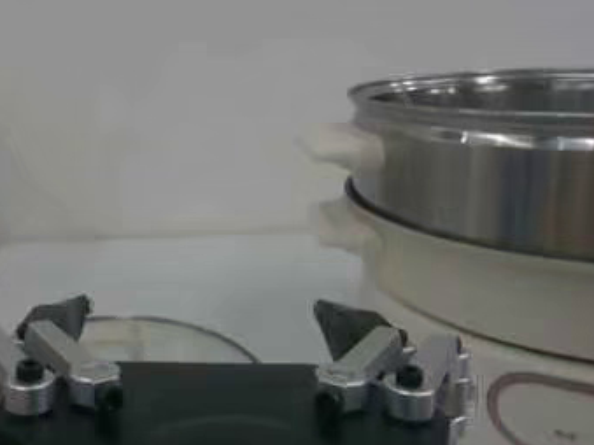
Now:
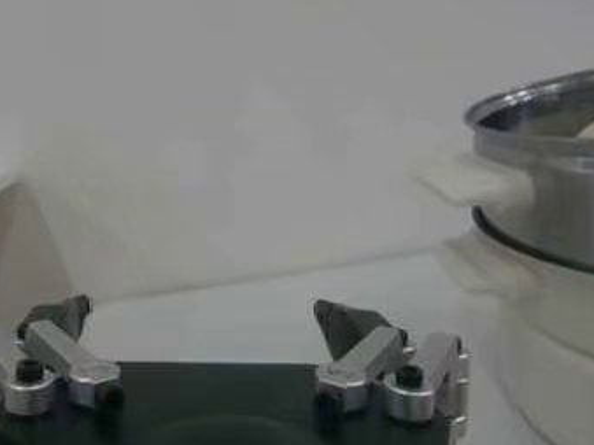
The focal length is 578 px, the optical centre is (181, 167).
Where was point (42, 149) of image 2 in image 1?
out of view
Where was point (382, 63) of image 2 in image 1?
[313, 43]
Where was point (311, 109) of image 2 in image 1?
[239, 78]
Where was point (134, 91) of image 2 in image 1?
[70, 35]
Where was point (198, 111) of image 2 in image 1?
[131, 63]
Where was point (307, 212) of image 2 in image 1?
[223, 177]
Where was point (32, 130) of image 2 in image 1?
out of view
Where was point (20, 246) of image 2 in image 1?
out of view
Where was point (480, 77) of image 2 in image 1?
[402, 71]
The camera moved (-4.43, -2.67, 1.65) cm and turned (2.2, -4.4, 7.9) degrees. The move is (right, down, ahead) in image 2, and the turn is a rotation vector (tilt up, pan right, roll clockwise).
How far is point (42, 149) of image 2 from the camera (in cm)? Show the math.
Match in image 1: out of view, so can't triangulate
Depth ~ 76.6 cm
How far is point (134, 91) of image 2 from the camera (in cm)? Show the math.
Match in image 1: (70, 35)
Lens distortion: small
With the camera's turn undone = (70, 35) rotated by (-2.2, 4.4, -7.9) degrees = (101, 73)
Parallax in x = 101 - 134 = -33 px
Pixels from centre = 101 - 181 = -80 px
Depth = (focal length * move right - pixels from centre * move ahead) / parallax = (578 * (-4.43) - (-80) * 1.65) / (-33) = (-2560.54 - (-132)) / (-33) = -2428.54 / (-33) = 73.6 cm
